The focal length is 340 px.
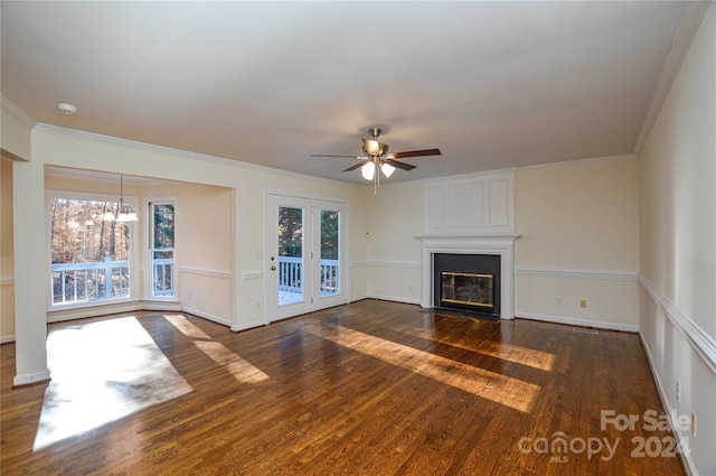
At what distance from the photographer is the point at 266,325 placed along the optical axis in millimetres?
5199

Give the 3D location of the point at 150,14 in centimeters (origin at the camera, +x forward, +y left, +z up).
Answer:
(165, 102, 110)

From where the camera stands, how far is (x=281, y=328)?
5.01 metres

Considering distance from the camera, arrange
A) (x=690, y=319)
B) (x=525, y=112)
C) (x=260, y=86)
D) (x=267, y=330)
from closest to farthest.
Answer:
1. (x=690, y=319)
2. (x=260, y=86)
3. (x=525, y=112)
4. (x=267, y=330)

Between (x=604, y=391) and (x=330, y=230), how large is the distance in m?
4.64

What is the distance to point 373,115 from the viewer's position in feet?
9.86

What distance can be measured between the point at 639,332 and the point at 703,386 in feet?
11.3

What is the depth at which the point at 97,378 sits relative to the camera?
10.7 feet

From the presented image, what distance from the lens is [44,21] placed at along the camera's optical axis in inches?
67.3

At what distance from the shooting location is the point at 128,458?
211 centimetres

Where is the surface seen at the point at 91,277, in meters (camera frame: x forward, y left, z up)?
(5.78, 4.57, -0.67)

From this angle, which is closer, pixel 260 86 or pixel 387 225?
pixel 260 86

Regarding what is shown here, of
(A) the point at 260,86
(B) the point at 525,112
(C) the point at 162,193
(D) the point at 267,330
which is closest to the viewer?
(A) the point at 260,86

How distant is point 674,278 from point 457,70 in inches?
82.2

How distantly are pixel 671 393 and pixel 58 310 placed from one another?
7.61 m

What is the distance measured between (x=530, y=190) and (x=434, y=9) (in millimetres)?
4475

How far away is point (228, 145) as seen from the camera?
13.1ft

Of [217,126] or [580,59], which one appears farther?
[217,126]

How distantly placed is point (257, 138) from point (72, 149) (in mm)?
1816

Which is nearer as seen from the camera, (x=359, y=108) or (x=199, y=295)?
(x=359, y=108)

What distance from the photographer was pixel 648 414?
2562 millimetres

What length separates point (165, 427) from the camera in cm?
244

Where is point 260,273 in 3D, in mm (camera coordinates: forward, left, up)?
(5215, 1515, -554)
